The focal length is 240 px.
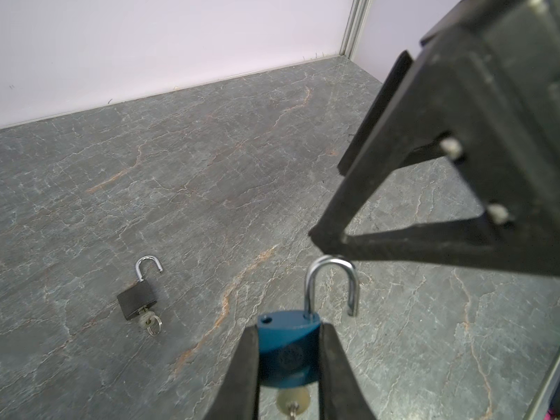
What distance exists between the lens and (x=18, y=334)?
249 mm

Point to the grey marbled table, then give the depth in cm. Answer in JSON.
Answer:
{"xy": [234, 163], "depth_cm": 41.2}

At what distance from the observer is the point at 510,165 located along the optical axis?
0.174 feet

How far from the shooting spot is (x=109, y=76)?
0.461 metres

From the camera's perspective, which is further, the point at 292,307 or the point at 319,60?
the point at 319,60

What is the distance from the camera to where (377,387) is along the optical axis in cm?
25.4

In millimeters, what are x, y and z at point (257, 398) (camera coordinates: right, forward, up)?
(-7, 77, -57)

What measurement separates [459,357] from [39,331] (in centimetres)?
46.8

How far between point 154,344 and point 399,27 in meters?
0.790

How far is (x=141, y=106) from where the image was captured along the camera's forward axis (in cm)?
47.0

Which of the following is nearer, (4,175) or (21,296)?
(21,296)

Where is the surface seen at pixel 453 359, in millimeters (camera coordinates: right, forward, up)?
(204, 276, -165)

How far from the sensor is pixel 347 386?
0.212ft

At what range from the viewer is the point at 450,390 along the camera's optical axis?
0.260m

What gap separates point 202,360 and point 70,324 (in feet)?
0.481

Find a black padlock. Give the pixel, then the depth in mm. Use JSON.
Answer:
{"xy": [136, 300], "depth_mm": 267}

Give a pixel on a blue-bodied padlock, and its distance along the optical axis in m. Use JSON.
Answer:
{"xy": [287, 363], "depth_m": 0.089}

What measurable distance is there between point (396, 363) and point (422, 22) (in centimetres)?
67.1

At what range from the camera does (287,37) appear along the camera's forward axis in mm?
615

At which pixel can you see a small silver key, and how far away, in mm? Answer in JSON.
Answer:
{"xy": [294, 399], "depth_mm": 100}

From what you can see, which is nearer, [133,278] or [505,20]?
[505,20]
